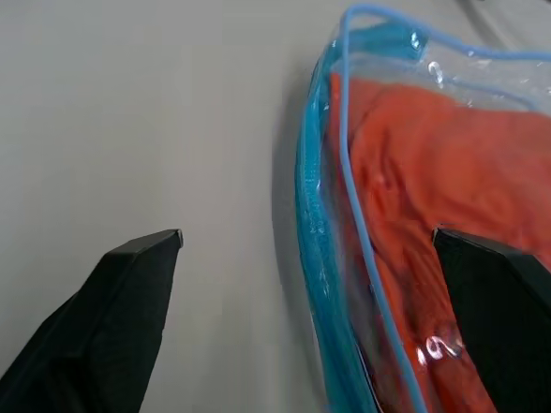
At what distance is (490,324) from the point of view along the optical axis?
0.076 metres

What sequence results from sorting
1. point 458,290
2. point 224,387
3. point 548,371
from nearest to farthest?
point 548,371 → point 458,290 → point 224,387

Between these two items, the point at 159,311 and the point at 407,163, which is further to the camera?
the point at 407,163

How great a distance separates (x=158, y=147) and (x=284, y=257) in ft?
0.256

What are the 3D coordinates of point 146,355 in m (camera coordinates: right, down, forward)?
(-0.027, 0.031, 0.076)

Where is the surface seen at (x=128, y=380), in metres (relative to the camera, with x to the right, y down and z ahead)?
(-0.027, 0.032, 0.068)

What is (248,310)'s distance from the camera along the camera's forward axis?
14.1 centimetres

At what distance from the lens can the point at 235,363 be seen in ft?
0.424

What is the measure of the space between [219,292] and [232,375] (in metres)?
0.030

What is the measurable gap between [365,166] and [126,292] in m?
0.122

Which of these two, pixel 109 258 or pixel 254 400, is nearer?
pixel 109 258

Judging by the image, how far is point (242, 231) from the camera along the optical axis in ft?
0.521

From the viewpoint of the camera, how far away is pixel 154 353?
8.0 centimetres

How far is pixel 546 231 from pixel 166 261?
0.166 m

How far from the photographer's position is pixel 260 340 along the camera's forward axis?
0.135 m

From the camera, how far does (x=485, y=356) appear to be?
7.7 centimetres

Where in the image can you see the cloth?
(469,171)

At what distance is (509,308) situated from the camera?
0.070 metres
